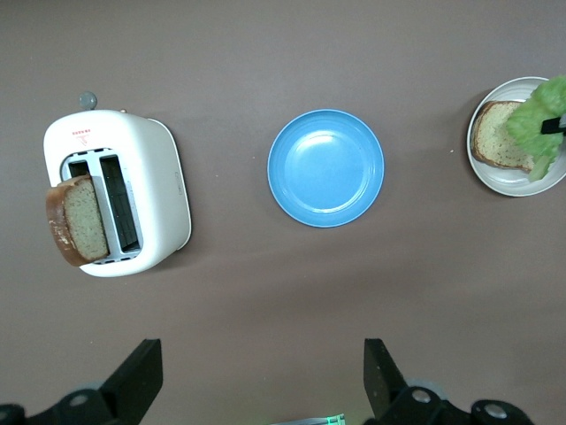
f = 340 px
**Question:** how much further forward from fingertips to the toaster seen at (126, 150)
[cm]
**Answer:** 28.8 cm forward.

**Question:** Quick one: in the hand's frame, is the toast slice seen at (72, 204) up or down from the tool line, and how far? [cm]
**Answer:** 5.5 cm up.

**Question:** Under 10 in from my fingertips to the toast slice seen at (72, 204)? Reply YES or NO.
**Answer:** NO

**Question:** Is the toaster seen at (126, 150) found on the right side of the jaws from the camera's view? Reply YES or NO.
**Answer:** NO

